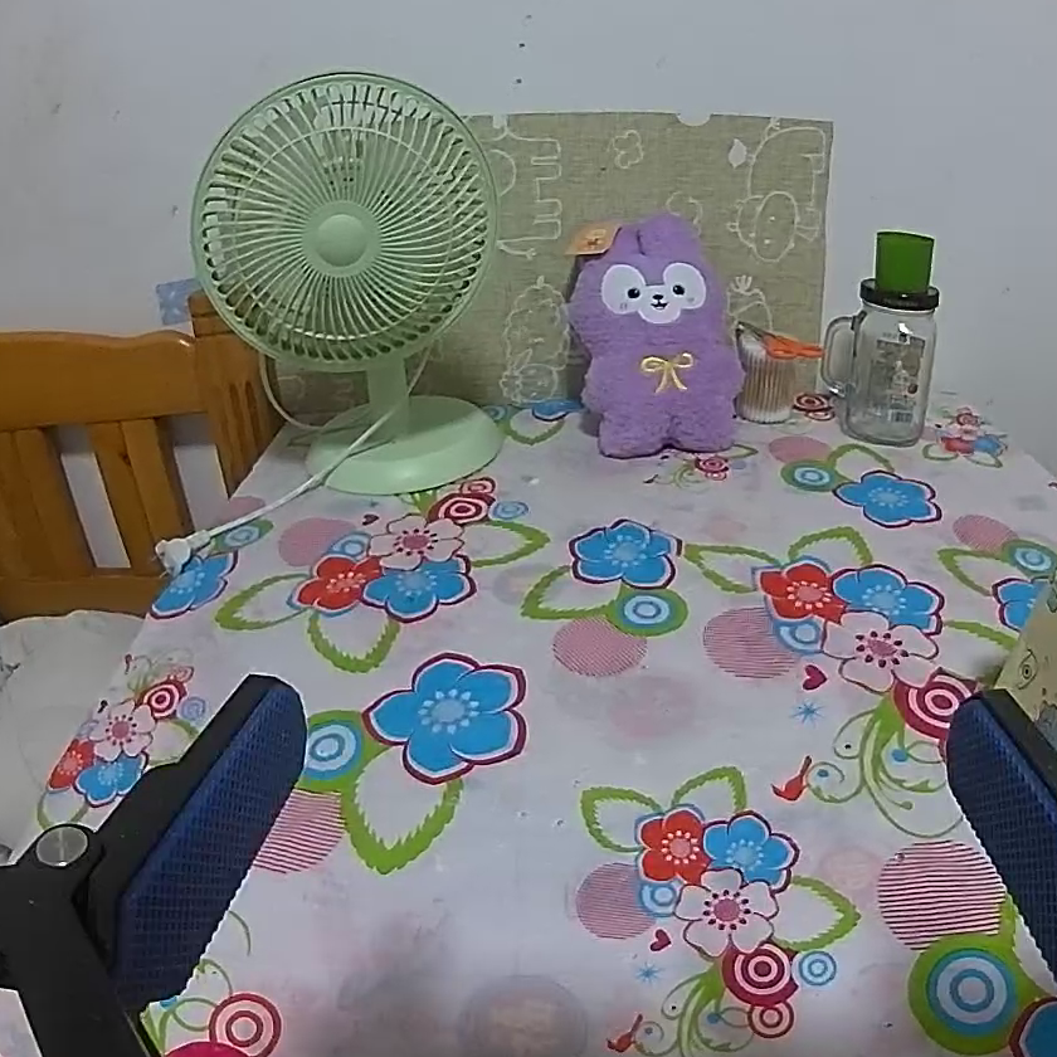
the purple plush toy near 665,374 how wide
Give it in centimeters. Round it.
12
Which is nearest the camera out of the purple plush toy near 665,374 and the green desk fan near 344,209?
green desk fan
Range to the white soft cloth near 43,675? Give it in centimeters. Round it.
48
